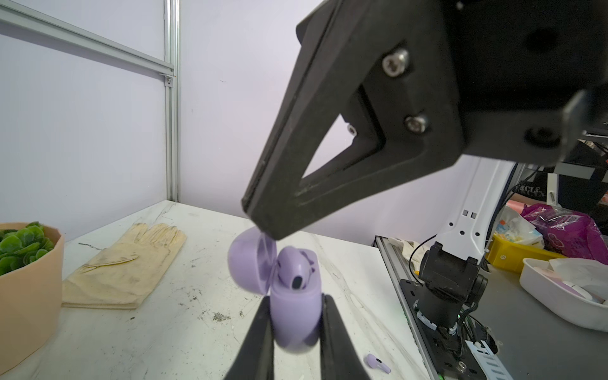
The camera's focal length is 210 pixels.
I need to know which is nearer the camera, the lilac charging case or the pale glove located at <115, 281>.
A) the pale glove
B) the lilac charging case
B

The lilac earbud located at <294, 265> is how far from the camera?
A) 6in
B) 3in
B

